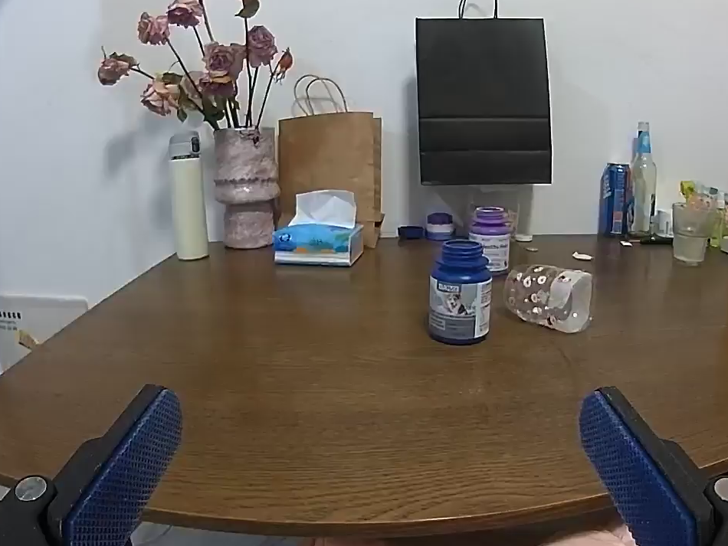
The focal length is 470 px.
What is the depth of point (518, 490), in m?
0.256
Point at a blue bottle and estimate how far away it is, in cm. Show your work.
Location: (459, 304)
Endpoints: (458, 345), (462, 238)
Size in the image = sqrt((462 - 458)^2 + (345 - 238)^2) = 107 px
Real size ≈ 10.8 cm
Distance from the camera = focal length * real size / size in the image = 470 * 10.8 / 107 = 47.4 cm
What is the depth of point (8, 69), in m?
0.902
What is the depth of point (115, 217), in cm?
100.3
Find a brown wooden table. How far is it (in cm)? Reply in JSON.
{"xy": [305, 377], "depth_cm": 41.1}
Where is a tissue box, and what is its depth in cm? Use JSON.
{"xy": [319, 240], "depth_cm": 76.5}
